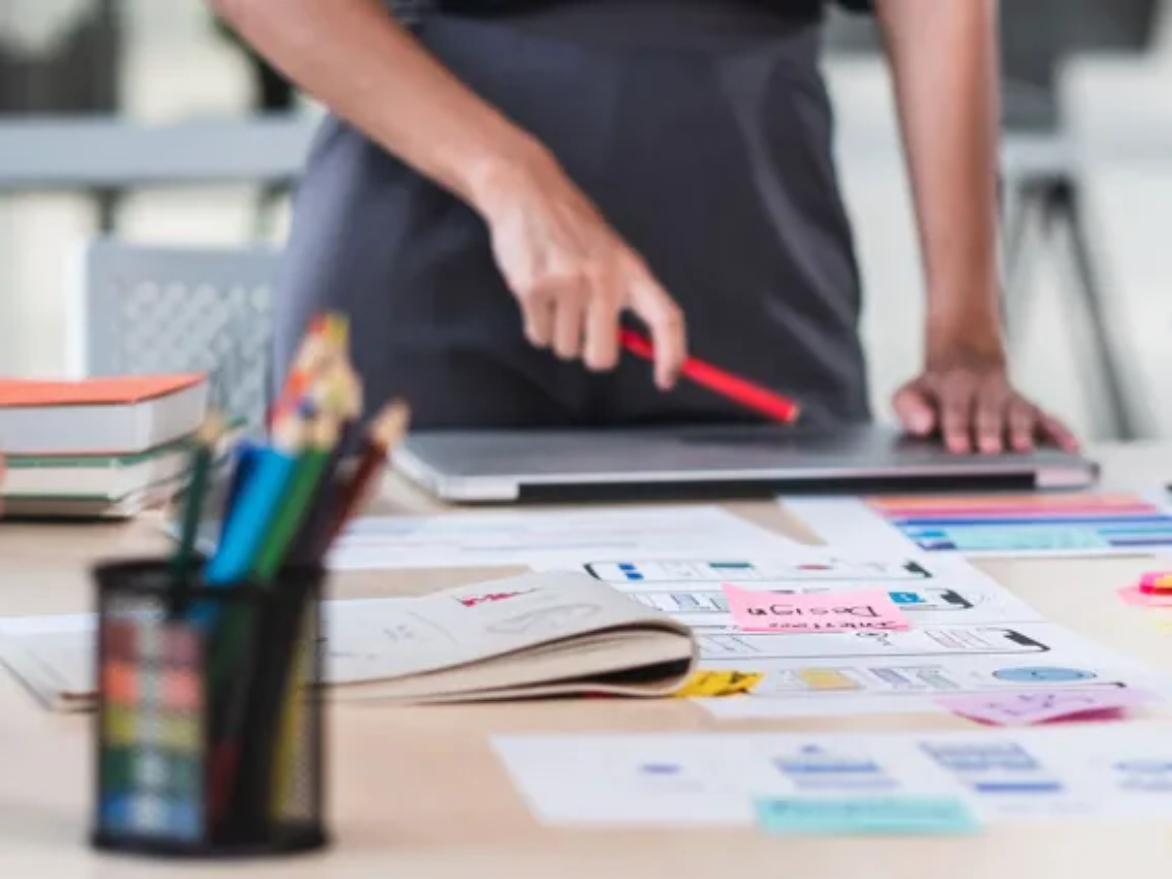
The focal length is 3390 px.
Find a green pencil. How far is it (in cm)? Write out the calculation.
Position in the image: (197, 494)
Endpoints: (178, 578), (213, 411)
Span in pixels = √((213 − 178)² + (578 − 411)²) = 171 px
Real span ≈ 5.6 cm
Distance from the camera = focal length × real span / span in pixels = 3390 × 5.6 / 171 = 111.0 cm
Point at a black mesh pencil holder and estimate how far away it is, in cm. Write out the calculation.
Position in the image: (207, 714)
Endpoints: (197, 582), (219, 857)
Span in pixels = √((219 − 197)² + (857 − 582)²) = 276 px
Real span ≈ 9.1 cm
Distance from the camera = focal length × real span / span in pixels = 3390 × 9.1 / 276 = 111.8 cm
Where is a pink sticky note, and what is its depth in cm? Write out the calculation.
Position in the image: (1043, 704)
Endpoints: (937, 702), (1150, 700)
Span in pixels = √((1150 − 937)² + (702 − 700)²) = 213 px
Real span ≈ 8.2 cm
Distance from the camera = focal length × real span / span in pixels = 3390 × 8.2 / 213 = 130.5 cm
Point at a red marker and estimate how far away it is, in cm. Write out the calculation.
Position in the image: (721, 382)
Endpoints: (620, 337), (797, 415)
Span in pixels = √((797 − 620)² + (415 − 337)²) = 193 px
Real span ≈ 10.8 cm
Distance from the camera = focal length × real span / span in pixels = 3390 × 10.8 / 193 = 189.7 cm
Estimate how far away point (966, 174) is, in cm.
217.1
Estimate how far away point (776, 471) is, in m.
1.83
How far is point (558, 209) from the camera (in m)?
1.87
